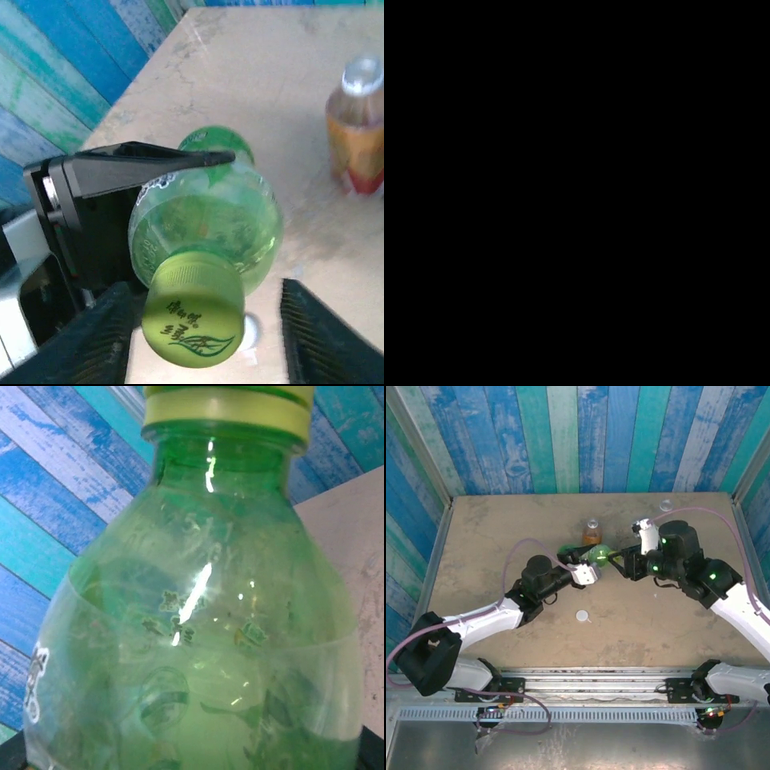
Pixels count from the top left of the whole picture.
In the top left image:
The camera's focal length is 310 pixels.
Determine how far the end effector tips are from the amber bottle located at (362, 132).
about 24.2 cm
